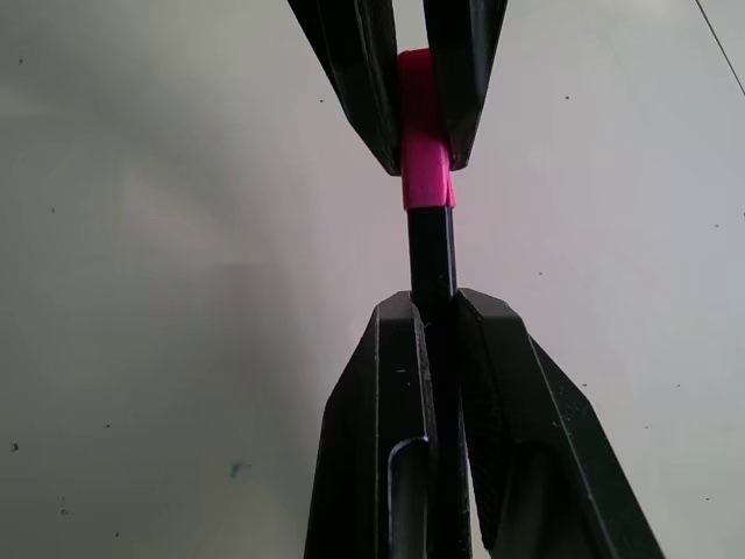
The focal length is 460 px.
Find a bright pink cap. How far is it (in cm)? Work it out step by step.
Pixel: (425, 157)
Opposite edges: (414, 50), (430, 206)
Size in pixels = √((430 − 414)² + (206 − 50)²) = 157 px
Real size ≈ 3.1 cm
Depth = focal length × real size / size in pixels = 460 × 3.1 / 157 = 9.1 cm
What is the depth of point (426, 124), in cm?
9.2
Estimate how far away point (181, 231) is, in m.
0.137
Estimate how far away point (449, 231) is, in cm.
9.3
